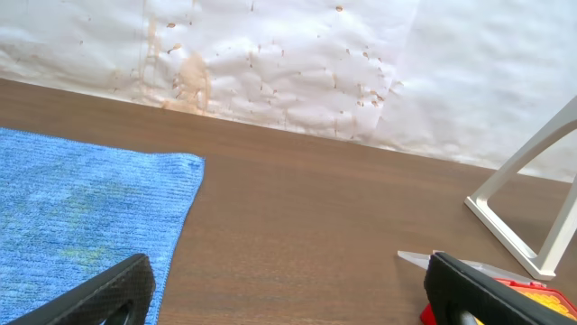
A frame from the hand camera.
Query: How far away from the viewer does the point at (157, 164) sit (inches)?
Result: 16.1 inches
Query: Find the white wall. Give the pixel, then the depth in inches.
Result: (315, 62), 22.1 inches
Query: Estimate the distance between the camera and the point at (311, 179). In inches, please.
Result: 18.7 inches
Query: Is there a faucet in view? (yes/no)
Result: no
